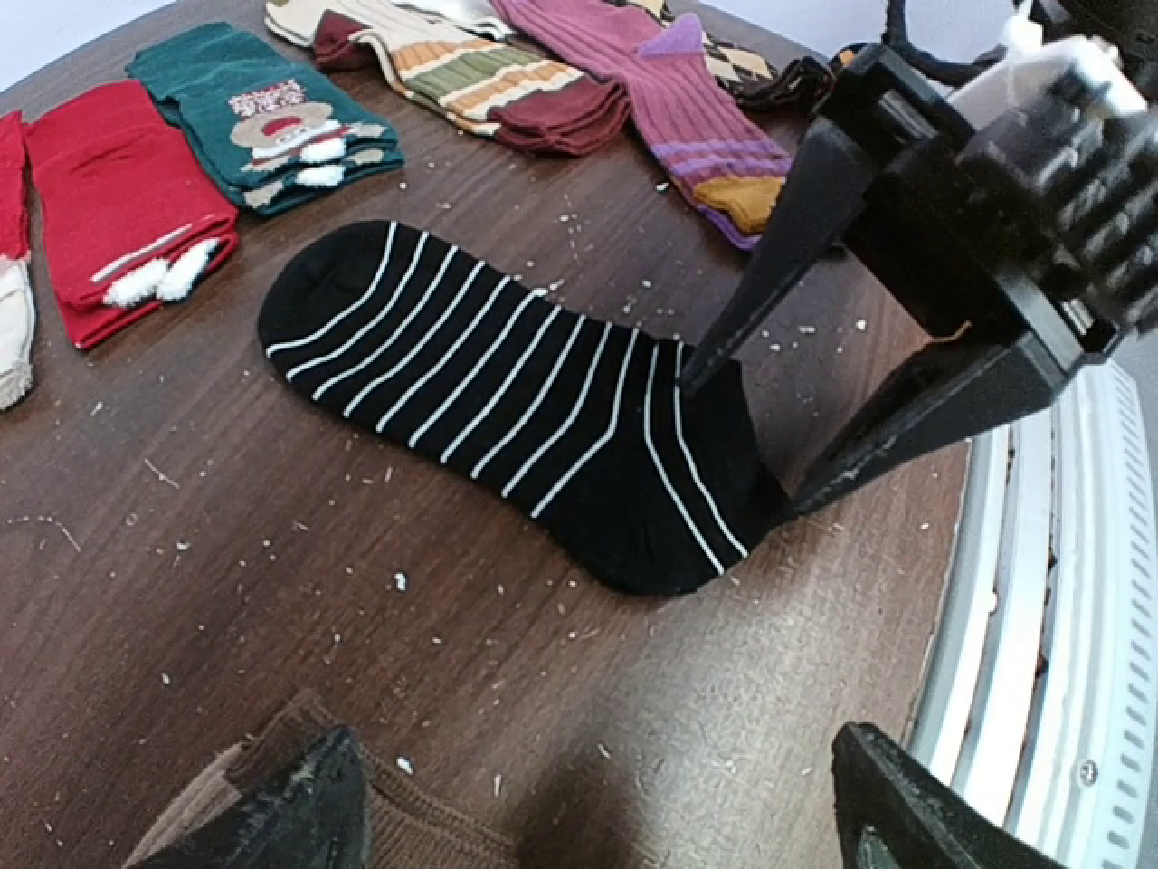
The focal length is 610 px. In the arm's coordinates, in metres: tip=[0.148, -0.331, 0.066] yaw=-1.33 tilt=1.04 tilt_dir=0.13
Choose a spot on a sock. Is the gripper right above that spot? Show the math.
Sock: at (552, 406)
Where the gripper would land: (560, 779)
Error right in the image ≈ -0.007 m
Error up in the image ≈ 0.112 m
Image right, in the arm's axes = (cos(yaw), sin(yaw)) = (cos(-1.33), sin(-1.33)) = (0.238, -0.971)
Image up, in the arm's axes = (-sin(yaw), cos(yaw)) = (0.971, 0.238)
Move = error right × image right + error up × image up = -0.007 × (0.238, -0.971) + 0.112 × (0.971, 0.238) = (0.107, 0.033) m
Goal = tip + move = (0.148, -0.331) + (0.107, 0.033) = (0.255, -0.298) m
Length of the move = √(0.107² + 0.033²) = 0.112 m
Lined up (within 0.02 m)? 0.112 ≥ 0.02, so no
